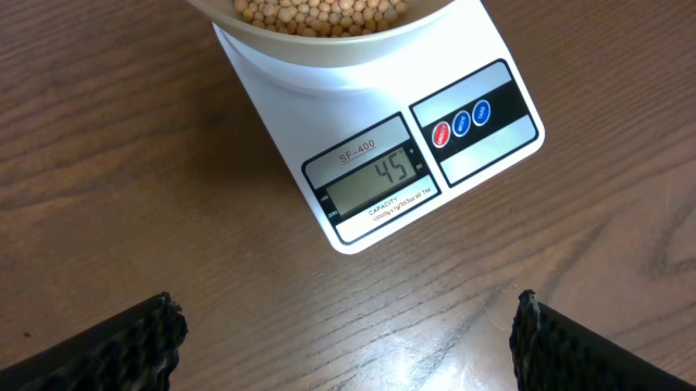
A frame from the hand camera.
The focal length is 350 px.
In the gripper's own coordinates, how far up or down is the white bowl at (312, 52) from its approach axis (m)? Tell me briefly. 0.062 m up.
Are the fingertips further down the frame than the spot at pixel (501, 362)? No.
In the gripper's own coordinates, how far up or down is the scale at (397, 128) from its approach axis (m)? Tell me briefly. 0.015 m up.
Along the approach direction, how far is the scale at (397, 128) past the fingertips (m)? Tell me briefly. The scale at (397, 128): 0.139 m.
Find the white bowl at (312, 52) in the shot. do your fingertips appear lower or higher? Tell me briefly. The fingertips are lower in the shot.
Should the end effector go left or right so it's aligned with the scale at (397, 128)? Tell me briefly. I'm going with right.
